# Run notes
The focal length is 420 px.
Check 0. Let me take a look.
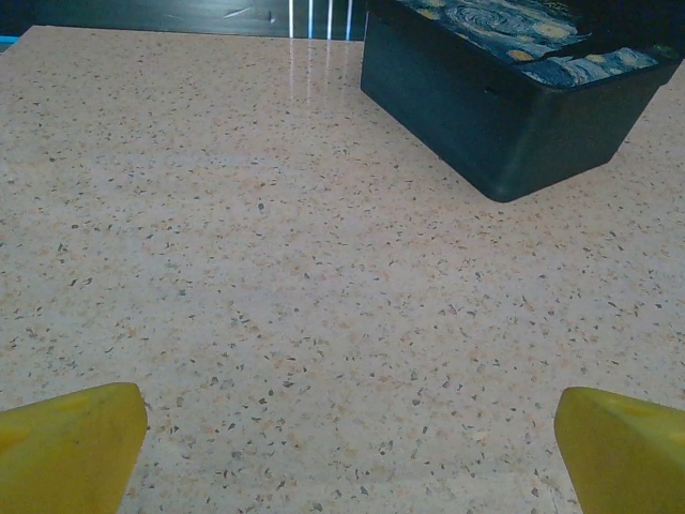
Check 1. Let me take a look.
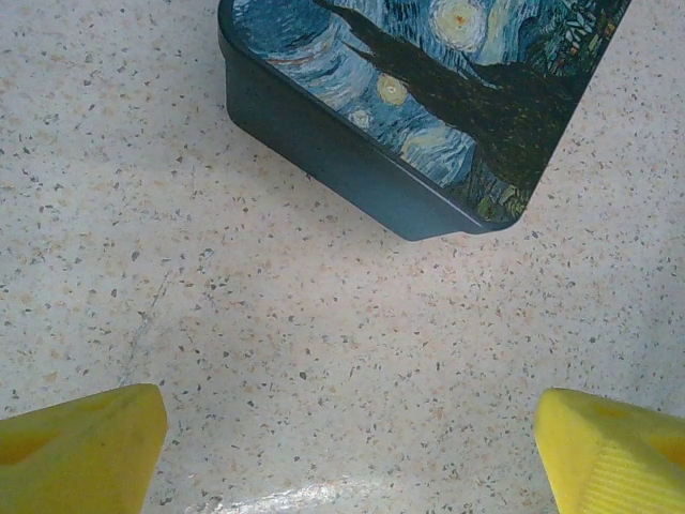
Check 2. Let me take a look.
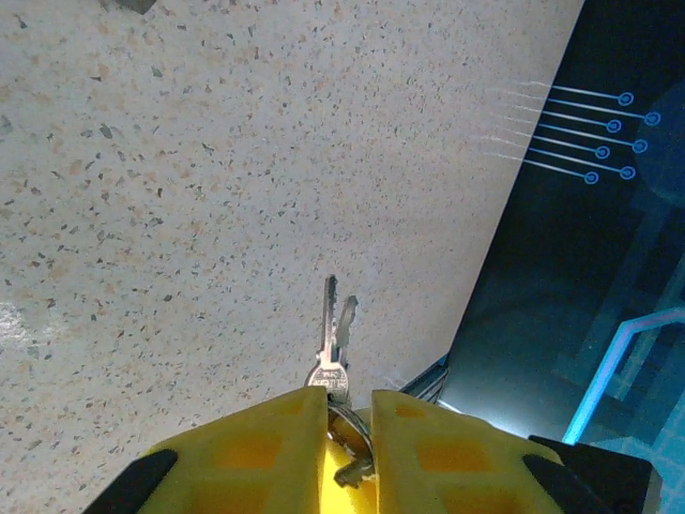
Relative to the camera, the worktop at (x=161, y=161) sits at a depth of 15 cm.
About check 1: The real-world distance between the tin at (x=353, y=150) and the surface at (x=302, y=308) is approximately 9 cm.
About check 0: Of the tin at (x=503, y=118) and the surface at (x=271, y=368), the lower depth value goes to the surface at (x=271, y=368).
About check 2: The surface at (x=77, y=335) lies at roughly 15 cm from the camera.
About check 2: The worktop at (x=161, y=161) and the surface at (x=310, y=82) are 9 cm apart.
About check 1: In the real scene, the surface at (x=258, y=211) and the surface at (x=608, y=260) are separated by 22 cm, point to point.
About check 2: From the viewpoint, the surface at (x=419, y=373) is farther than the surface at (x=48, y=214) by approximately 45 cm.
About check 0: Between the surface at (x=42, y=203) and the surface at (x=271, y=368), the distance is 17 cm.
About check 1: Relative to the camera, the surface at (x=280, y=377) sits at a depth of 20 cm.
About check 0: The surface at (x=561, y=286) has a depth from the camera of 22 cm.
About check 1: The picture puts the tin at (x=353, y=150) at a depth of 15 cm.
